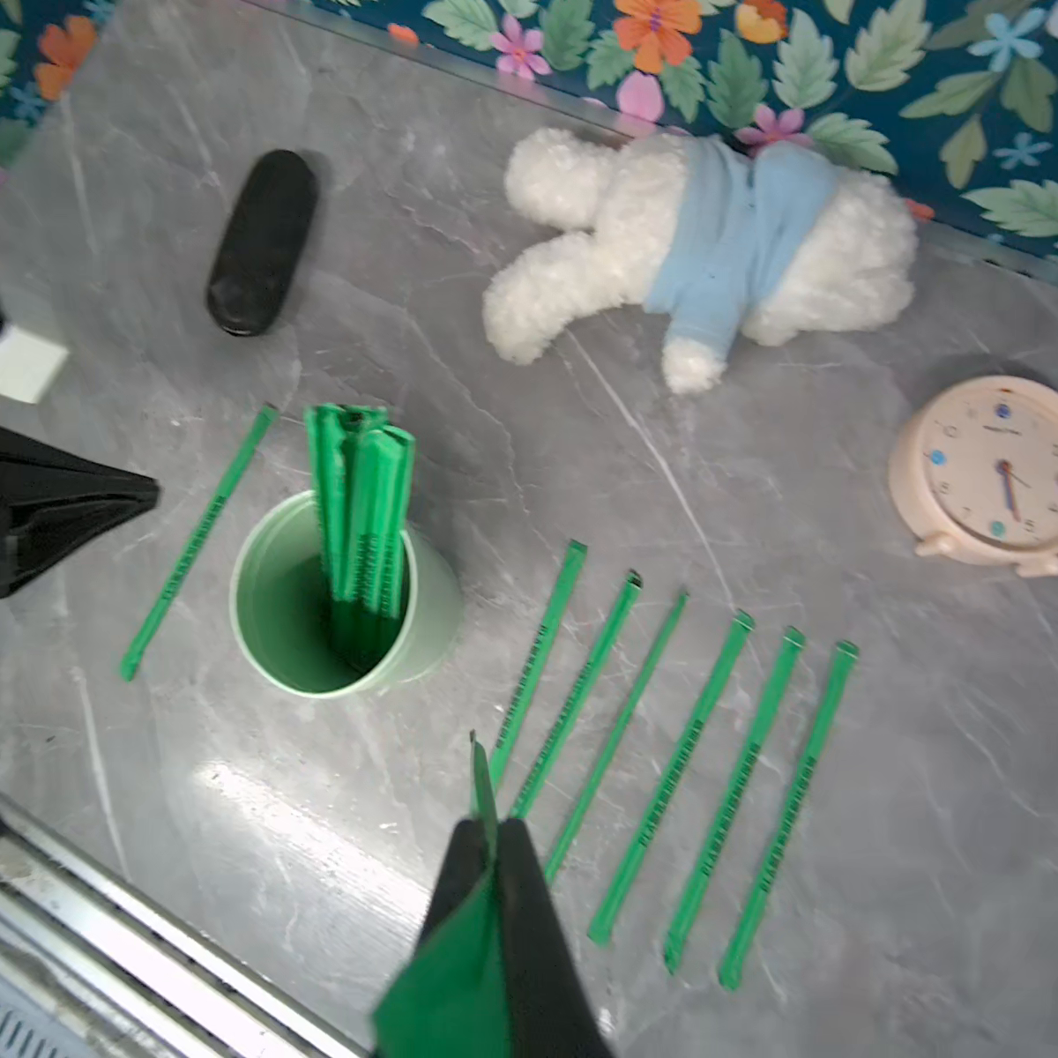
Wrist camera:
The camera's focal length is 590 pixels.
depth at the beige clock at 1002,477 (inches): 16
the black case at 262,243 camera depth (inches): 20
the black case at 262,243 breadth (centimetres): 7
